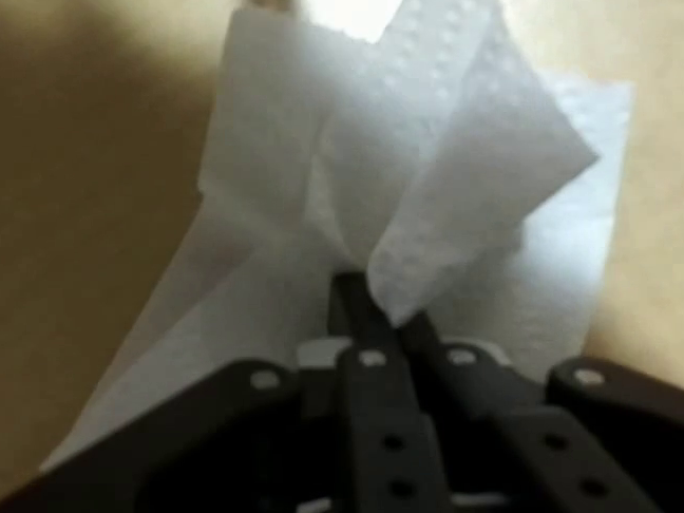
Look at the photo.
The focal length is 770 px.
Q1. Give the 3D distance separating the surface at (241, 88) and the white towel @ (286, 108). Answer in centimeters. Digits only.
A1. 1.1

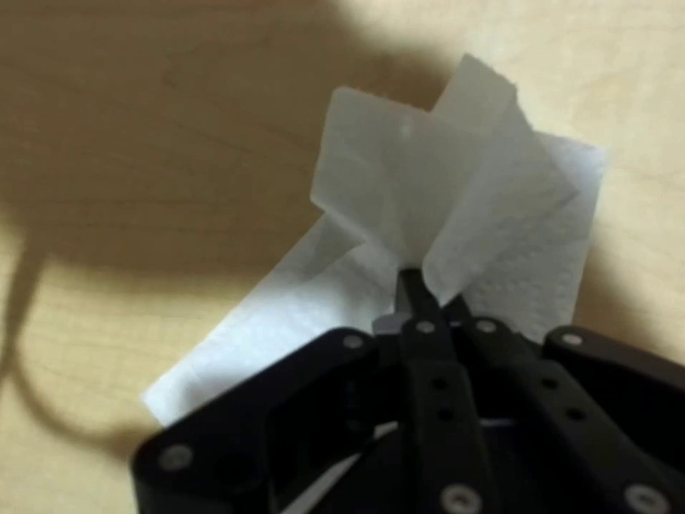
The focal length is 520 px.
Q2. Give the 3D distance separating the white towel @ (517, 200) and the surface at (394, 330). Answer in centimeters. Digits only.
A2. 5.8

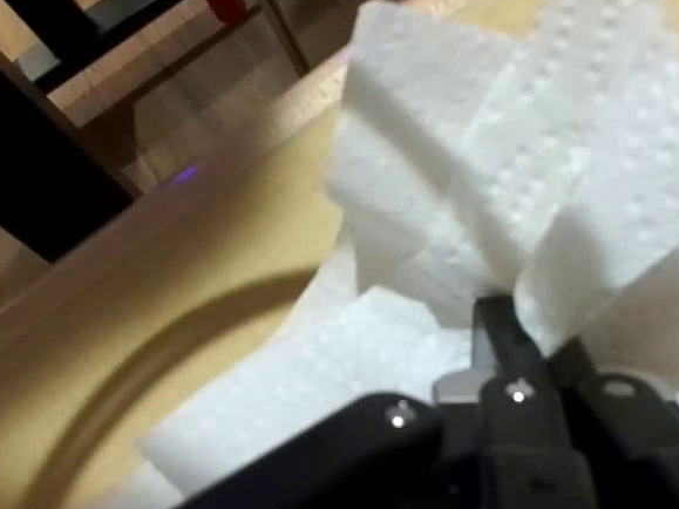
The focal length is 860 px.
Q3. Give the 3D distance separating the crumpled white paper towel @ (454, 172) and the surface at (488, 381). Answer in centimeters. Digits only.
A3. 4.9

